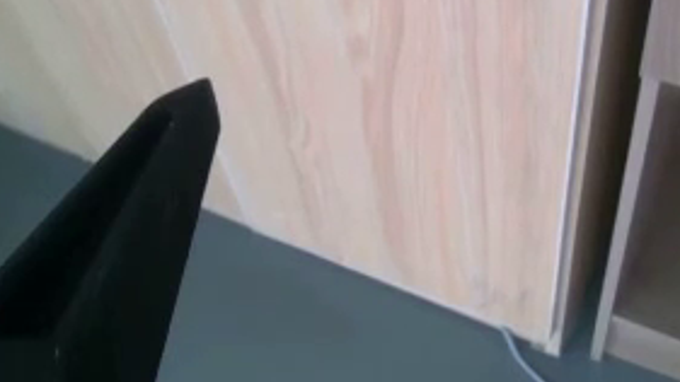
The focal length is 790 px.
> Find the depth of the point at (361,105).
793 millimetres
> Range to the point at (332,276)?
1213 millimetres
> Which is closer to the camera if you compare the point at (361,1) and the point at (37,90)?
The point at (361,1)
> Distance of the point at (332,276) relative to the point at (393,296)?
99 millimetres
> If I'm looking through this camera, how far away is the point at (393,296)?
1177 millimetres
> Compute the norm of the vector from the point at (361,105) to the point at (231,73).
163 millimetres
> I'd like the distance from the camera to the point at (231,73).
867 millimetres
